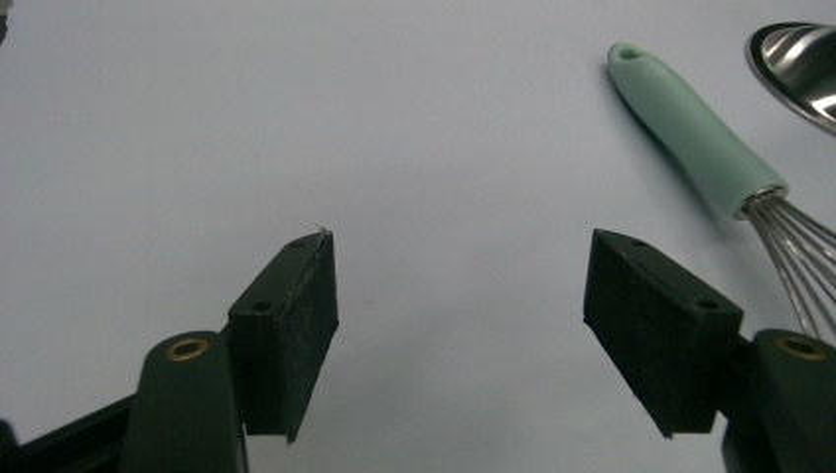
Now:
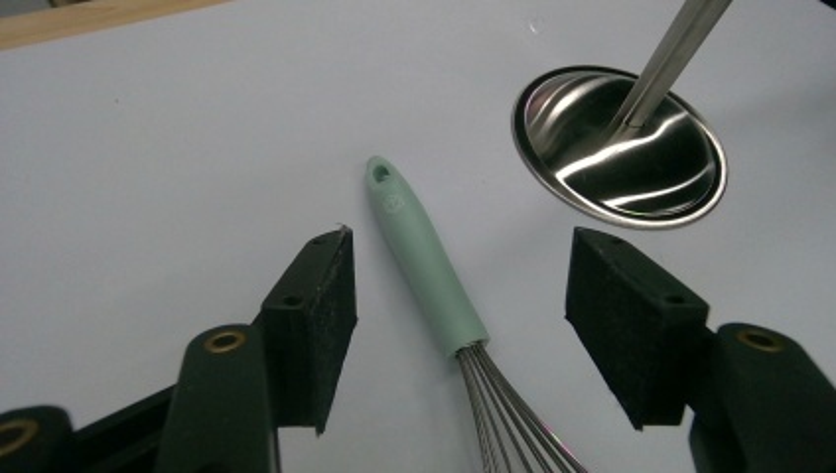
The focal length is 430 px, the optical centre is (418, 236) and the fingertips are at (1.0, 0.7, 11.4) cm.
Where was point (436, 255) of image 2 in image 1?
[702, 112]
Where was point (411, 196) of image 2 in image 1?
[666, 68]
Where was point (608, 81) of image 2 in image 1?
out of view
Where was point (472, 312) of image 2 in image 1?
[757, 162]
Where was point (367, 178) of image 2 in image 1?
[611, 58]
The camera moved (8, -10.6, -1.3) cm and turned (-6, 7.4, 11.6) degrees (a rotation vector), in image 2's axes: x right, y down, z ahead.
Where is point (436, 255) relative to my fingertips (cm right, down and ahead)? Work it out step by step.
Same point in image 1: (702, 112)
Lens distortion: small
With the camera's turn undone = (702, 112) rotated by (6, -7.4, -11.6) degrees = (605, 24)
Parallax in y = 24 − 255 = -231 px
Pixels from centre = 24 − 236 = -212 px
Depth = (focal length × move down − pixels from centre × move ahead) ÷ parallax = (430 × (-10.6) − (-212) × (-1.3)) ÷ (-231) = (-4558 − 275.6) ÷ (-231) = -4833.6 ÷ (-231) = 20.9 cm
Right of the camera = (x − centre x) × depth ÷ focal length = (436 − 418) × 20.9 ÷ 430 = 0.9 cm
Down from the camera = (y − centre y) × depth ÷ focal length = (255 − 236) × 20.9 ÷ 430 = 0.9 cm
Offset = (right, down, depth) − fingertips = (0.9, 0.9, 20.9) − (1.0, 0.7, 11.4) = (-0.1, 0.2, 9.5) cm
Between the fingers? no
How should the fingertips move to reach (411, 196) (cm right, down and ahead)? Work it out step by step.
Same point in image 1: (666, 68)
Lens distortion: small
With the camera's turn undone = (666, 68) rotated by (6, -7.4, -11.6) degrees = (566, -16)
Parallax in y = -16 − 196 = -212 px
Pixels from centre = -16 − 236 = -252 px
Depth = (focal length × move down − pixels from centre × move ahead) ÷ parallax = (430 × (-10.6) − (-252) × (-1.3)) ÷ (-212) = (-4558 − 327.6) ÷ (-212) = -4885.6 ÷ (-212) = 23.0 cm
Right of the camera = (x − centre x) × depth ÷ focal length = (411 − 418) × 23.0 ÷ 430 = -0.4 cm
Down from the camera = (y − centre y) × depth ÷ focal length = (196 − 236) × 23.0 ÷ 430 = -2.1 cm
Offset = (right, down, depth) − fingertips = (-0.4, -2.1, 23.0) − (1.0, 0.7, 11.4) = (-1.4, -2.8, 11.6) cm
Between the fingers? no
